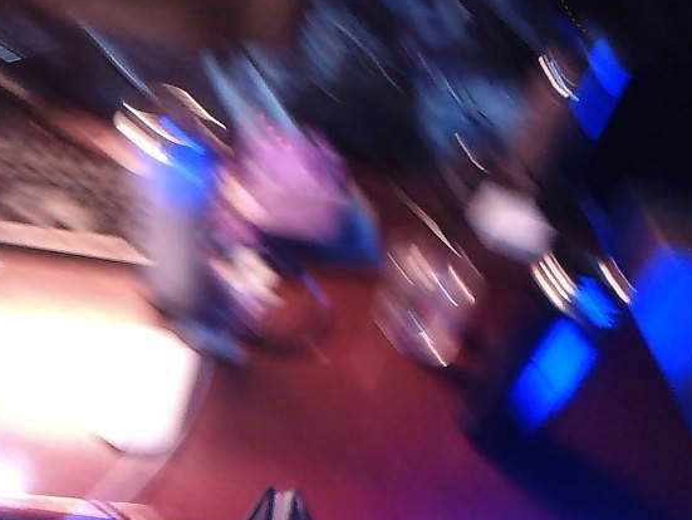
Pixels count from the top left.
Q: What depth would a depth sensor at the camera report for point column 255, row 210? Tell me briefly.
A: Roughly 0.633 metres.
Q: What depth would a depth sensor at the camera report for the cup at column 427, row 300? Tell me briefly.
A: Roughly 0.527 metres.
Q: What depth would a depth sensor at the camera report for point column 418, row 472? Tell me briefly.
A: Roughly 0.471 metres.
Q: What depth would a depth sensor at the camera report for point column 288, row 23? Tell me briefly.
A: Roughly 0.825 metres.
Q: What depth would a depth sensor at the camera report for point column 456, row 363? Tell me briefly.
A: Roughly 0.572 metres.
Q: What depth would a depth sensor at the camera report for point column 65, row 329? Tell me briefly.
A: Roughly 0.517 metres.
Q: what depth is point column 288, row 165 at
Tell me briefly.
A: Close to 0.639 metres.
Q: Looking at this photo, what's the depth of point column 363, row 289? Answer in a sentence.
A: The camera is 0.632 metres from point column 363, row 289.
